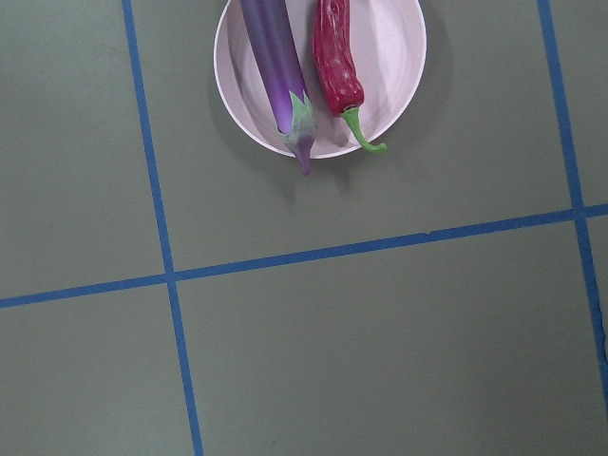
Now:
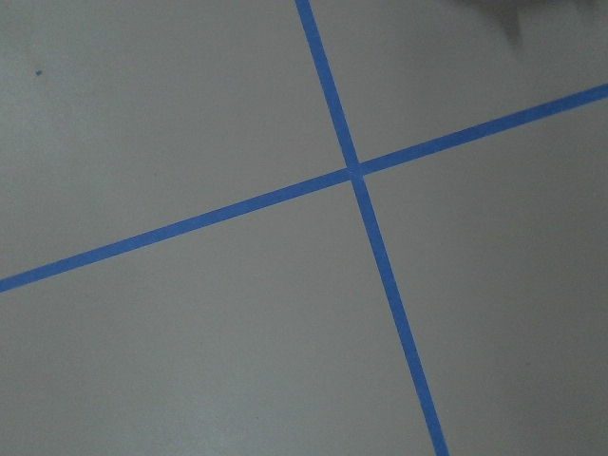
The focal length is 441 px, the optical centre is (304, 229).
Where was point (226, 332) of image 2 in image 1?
[71, 376]
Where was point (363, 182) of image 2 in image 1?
[175, 286]
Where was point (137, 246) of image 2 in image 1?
[22, 302]
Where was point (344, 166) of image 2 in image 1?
[163, 272]
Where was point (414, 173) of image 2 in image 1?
[210, 285]
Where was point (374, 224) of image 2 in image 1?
[179, 317]
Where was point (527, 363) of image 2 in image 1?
[274, 441]
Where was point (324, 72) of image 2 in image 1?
[158, 203]
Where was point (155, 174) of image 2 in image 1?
[40, 254]
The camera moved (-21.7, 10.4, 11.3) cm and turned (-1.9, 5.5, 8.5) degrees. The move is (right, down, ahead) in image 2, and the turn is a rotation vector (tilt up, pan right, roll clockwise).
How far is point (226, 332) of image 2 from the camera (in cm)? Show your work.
Same point in image 1: (71, 376)
Lens distortion: small
With the camera's turn undone = (71, 376) rotated by (1.9, -5.5, -8.5) degrees = (42, 405)
Shift in x = 42 - 226 = -184 px
Pixels from centre = 42 - 304 = -262 px
Depth = (focal length * move right - pixels from centre * move ahead) / shift = (441 * (-21.7) - (-262) * 11.3) / (-184) = (-9569.7 - (-2960.6)) / (-184) = -6609.1 / (-184) = 35.9 cm
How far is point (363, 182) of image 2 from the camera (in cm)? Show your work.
Same point in image 1: (175, 286)
Lens distortion: small
With the camera's turn undone = (175, 286) rotated by (1.9, -5.5, -8.5) degrees = (138, 295)
Shift in x = 138 - 363 = -225 px
Pixels from centre = 138 - 304 = -166 px
Depth = (focal length * move right - pixels from centre * move ahead) / shift = (441 * (-21.7) - (-166) * 11.3) / (-225) = (-9569.7 - (-1875.8)) / (-225) = -7693.9 / (-225) = 34.2 cm
